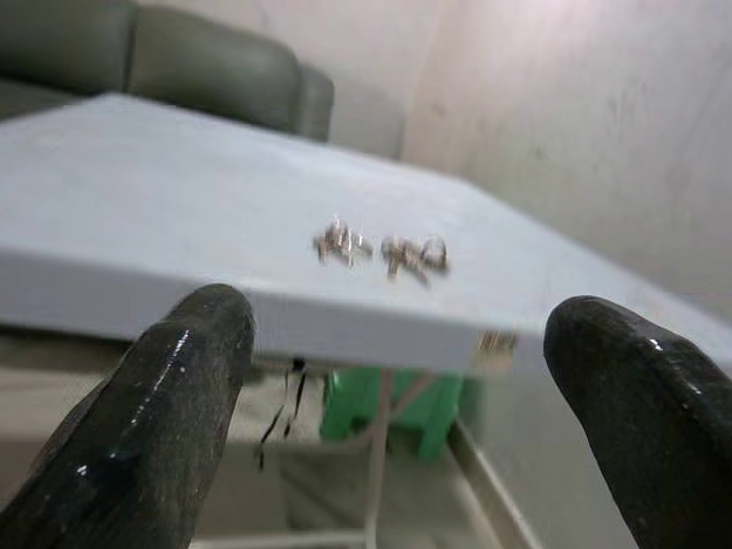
depth at the point at x=235, y=280 ... 27.8 cm
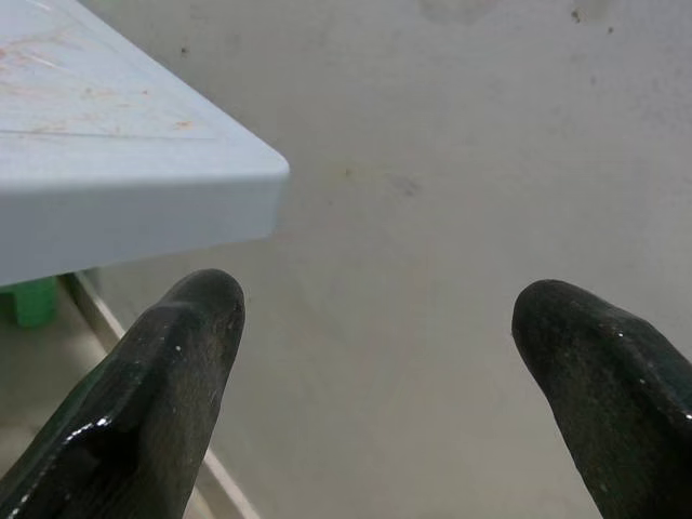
depth at the point at x=208, y=487 ... 78.5 cm
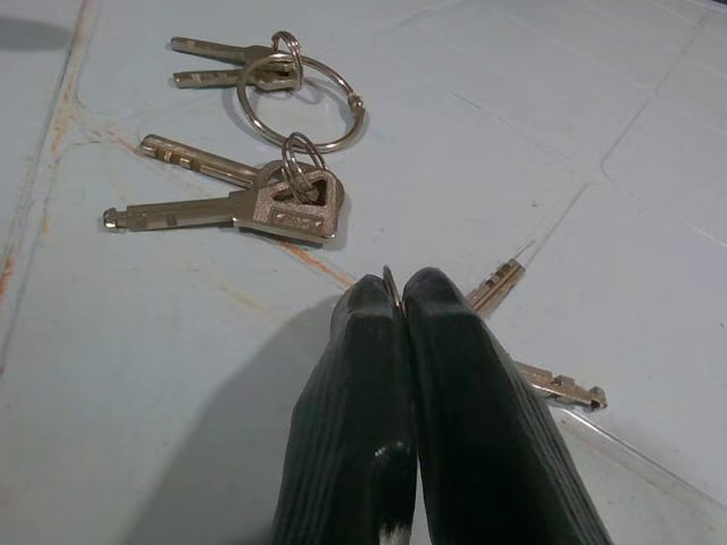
depth at the point at x=551, y=345 ... 12.5 cm
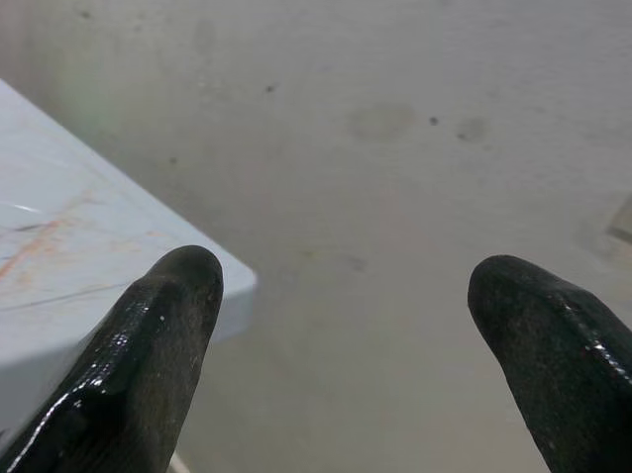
depth at the point at x=565, y=353 ... 6.8 cm
